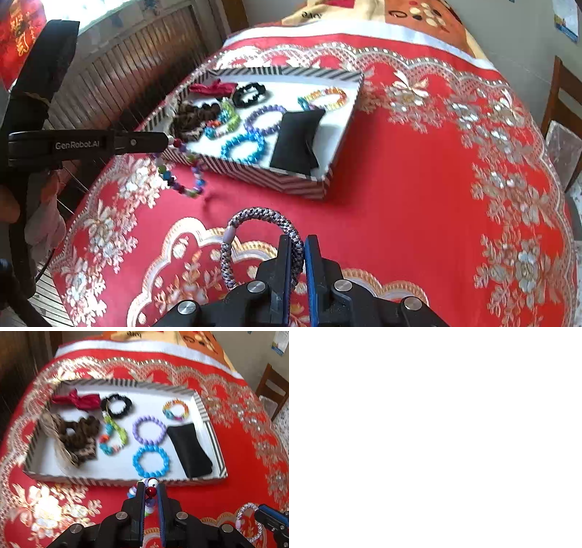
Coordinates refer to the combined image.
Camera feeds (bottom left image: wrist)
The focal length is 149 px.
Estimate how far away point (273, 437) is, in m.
0.398
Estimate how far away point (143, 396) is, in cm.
33.0
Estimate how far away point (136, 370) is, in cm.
35.4
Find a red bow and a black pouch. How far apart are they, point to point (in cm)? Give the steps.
Red bow: at (77, 401), depth ~ 25.6 cm
Black pouch: at (189, 450), depth ~ 24.4 cm
Difference in the image plane ~ 23.1 cm
Depth difference = 25.6 - 24.4 = 1.2 cm
Total distance = sqrt(difference in the image plane**2 + depth difference**2) = sqrt(23.1**2 + 1.2**2) = 23.1 cm
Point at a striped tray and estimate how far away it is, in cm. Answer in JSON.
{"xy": [126, 481], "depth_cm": 19.3}
